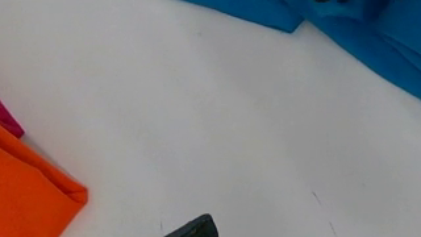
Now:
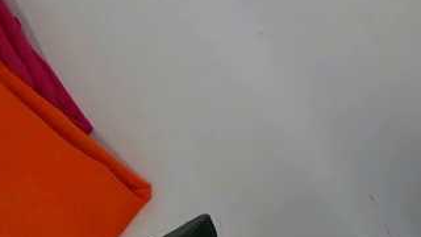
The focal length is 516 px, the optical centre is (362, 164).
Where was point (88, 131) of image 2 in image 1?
[19, 134]
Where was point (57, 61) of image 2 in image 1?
out of view
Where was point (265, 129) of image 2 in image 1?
[207, 129]
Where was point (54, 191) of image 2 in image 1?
out of view
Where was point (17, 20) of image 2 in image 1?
out of view
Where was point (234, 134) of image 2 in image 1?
[176, 135]
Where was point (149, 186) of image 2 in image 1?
[85, 190]
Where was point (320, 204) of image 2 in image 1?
[264, 203]
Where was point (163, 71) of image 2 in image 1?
[100, 72]
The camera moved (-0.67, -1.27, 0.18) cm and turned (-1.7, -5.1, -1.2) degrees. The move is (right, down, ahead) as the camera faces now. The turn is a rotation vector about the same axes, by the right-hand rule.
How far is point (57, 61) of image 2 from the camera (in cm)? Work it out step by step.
Same point in image 1: out of view, so can't triangulate
Estimated depth ≈ 42.4 cm
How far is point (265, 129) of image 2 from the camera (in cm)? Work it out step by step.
Same point in image 1: (207, 129)
Lens distortion: small
Corrected for the turn = (207, 129) rotated by (1.7, 5.1, 1.2) degrees = (256, 112)
Disparity in y = 112 - 129 = -17 px
Pixels from centre = 112 - 164 = -52 px
Depth = (focal length * move down - pixels from centre * move ahead) / disparity = (516 * (-1.27) - (-52) * 0.18) / (-17) = (-655.32 - (-9.36)) / (-17) = -645.96 / (-17) = 38.0 cm
